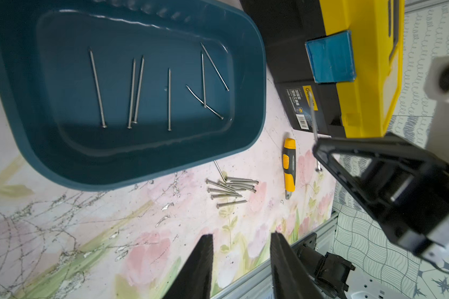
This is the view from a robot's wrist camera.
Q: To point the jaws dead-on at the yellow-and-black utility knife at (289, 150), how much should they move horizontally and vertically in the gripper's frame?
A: Right 109mm; down 115mm
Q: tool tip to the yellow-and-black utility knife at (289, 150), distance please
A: 340mm
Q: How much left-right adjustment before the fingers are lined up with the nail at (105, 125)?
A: Left 147mm
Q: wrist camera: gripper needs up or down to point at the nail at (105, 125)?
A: Up
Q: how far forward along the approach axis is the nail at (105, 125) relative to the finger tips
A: 118mm
